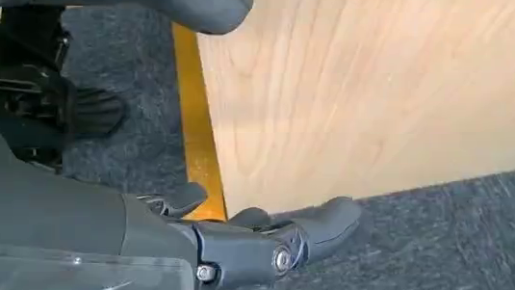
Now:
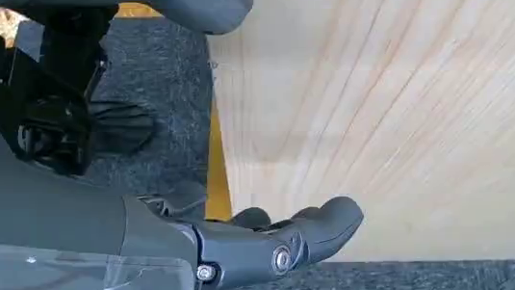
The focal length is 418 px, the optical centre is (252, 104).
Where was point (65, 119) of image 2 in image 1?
[42, 81]
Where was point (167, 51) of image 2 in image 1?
[125, 34]
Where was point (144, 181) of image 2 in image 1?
[123, 162]
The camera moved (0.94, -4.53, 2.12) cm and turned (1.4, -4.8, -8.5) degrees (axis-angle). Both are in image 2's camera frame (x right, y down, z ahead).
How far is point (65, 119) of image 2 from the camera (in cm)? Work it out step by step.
Same point in image 1: (42, 81)
Lens distortion: small
Without the rotation = (42, 81) rotated by (-1.4, 4.8, 8.5) degrees = (89, 65)
Parallax in y = 65 − 119 = -54 px
Pixels from centre = 65 − 104 = -39 px
Depth = (focal length × move down − pixels from centre × move ahead) / parallax = (418 × (-4.53) − (-39) × 2.12) / (-54) = (-1893.54 − (-82.68)) / (-54) = -1810.86 / (-54) = 33.5 cm
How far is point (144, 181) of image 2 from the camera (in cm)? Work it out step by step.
Same point in image 1: (123, 162)
Lens distortion: small
Without the rotation = (123, 162) rotated by (-1.4, 4.8, 8.5) degrees = (152, 154)
Parallax in y = 154 − 181 = -27 px
Pixels from centre = 154 − 104 = 50 px
Depth = (focal length × move down − pixels from centre × move ahead) / parallax = (418 × (-4.53) − 50 × 2.12) / (-27) = (-1893.54 − 106) / (-27) = -1999.54 / (-27) = 74.1 cm
